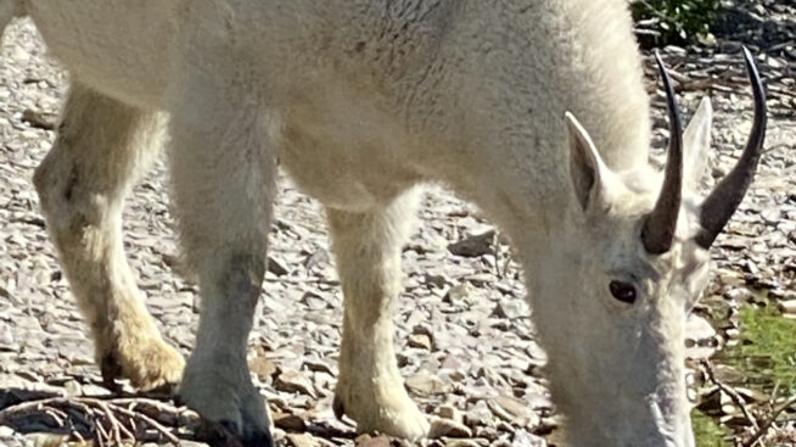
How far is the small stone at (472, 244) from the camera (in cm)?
1053.1
